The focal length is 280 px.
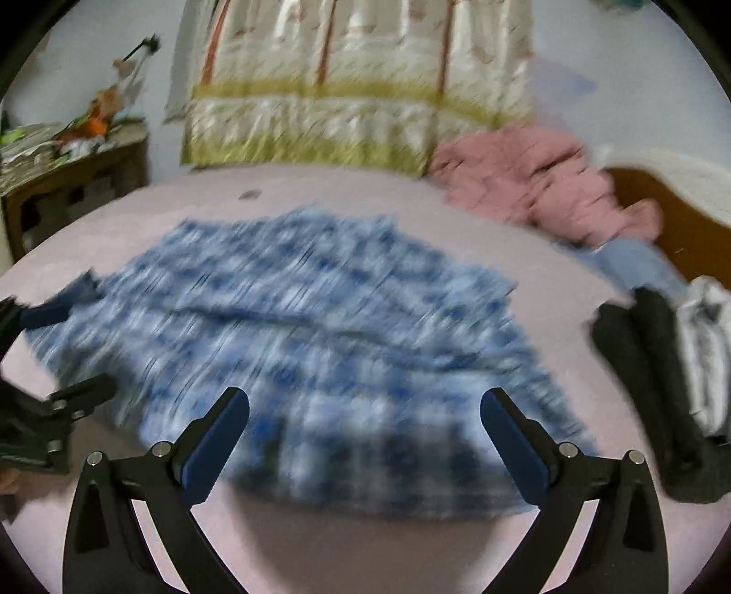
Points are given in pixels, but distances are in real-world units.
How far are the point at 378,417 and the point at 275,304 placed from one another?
152mm

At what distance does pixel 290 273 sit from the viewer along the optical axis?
33.4cm

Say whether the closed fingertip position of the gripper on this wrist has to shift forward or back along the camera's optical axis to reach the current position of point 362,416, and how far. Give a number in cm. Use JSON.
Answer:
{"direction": "forward", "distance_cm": 4.4}

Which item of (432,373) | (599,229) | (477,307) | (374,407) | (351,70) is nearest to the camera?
(374,407)

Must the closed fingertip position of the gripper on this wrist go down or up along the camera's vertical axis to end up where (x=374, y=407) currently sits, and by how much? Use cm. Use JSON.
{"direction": "down", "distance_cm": 3.0}

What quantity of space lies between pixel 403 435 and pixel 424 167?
1.074 m

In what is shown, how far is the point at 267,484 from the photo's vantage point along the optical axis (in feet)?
0.429

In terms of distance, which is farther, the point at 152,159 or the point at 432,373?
the point at 152,159

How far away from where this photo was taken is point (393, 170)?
3.484 feet

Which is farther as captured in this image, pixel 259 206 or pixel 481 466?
pixel 259 206

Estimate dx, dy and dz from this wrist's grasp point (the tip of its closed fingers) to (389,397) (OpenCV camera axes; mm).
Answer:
(17, 26, 62)

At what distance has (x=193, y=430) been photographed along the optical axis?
0.070 metres

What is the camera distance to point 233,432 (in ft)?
0.285

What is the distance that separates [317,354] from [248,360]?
0.183ft

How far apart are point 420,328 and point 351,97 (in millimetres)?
1075

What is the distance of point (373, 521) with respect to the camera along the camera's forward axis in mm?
129

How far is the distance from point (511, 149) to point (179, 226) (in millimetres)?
978

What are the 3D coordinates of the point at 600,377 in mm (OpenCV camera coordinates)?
(284, 83, 240)

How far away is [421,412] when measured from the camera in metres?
0.180

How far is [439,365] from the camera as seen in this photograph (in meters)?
0.225

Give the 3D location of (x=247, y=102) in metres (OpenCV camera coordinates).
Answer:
(-0.493, -0.872, 0.876)

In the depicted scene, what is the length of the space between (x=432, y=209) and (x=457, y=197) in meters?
0.196

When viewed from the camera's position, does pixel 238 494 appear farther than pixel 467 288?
No

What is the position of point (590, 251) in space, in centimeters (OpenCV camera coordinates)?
(61.5, -15.5, 56.7)

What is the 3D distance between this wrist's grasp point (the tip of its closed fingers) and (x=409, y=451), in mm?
62

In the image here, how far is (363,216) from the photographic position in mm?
568

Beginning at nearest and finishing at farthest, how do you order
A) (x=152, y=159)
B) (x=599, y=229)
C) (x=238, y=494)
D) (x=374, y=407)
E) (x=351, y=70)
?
(x=238, y=494)
(x=374, y=407)
(x=599, y=229)
(x=351, y=70)
(x=152, y=159)
